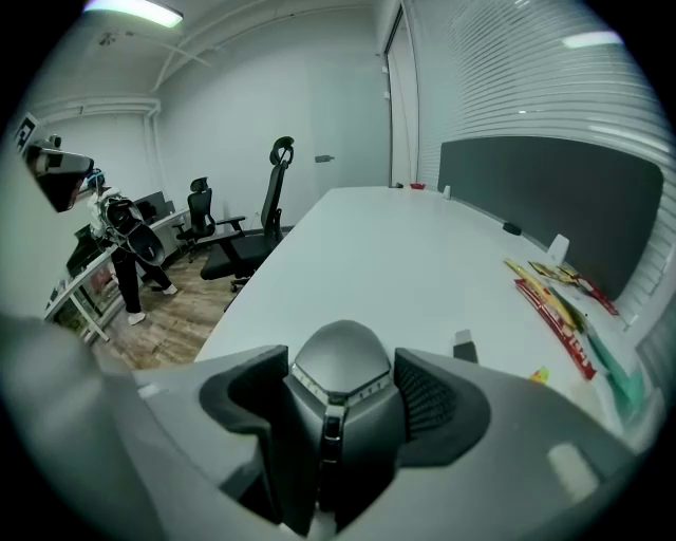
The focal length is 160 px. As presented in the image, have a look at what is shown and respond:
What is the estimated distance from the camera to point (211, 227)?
7.218 ft

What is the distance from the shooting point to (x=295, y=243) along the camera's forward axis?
0.959 ft

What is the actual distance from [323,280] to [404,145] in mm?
2049

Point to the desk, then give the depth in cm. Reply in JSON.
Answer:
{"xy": [401, 244], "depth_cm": 25.6}

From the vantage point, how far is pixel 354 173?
6.119ft

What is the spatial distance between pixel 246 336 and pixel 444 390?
15.3cm

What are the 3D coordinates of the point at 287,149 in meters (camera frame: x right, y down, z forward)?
(-0.336, -0.790, 0.874)

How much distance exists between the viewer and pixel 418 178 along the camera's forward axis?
3.163 feet

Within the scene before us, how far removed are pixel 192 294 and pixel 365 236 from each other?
2095 mm

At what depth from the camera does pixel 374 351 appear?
81 mm

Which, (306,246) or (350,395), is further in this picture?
(306,246)

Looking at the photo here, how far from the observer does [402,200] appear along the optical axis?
564 mm

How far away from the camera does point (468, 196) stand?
1.567ft

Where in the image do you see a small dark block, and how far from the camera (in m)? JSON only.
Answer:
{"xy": [463, 346], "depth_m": 0.096}

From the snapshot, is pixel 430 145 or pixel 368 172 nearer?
pixel 430 145

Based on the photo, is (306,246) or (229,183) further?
(229,183)

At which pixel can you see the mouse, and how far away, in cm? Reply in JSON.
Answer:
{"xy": [340, 397], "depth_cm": 6.0}

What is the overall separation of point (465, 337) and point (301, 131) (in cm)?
259.8

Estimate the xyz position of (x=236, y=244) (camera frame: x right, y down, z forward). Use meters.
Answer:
(-0.829, -0.200, 1.144)

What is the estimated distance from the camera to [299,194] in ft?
7.473
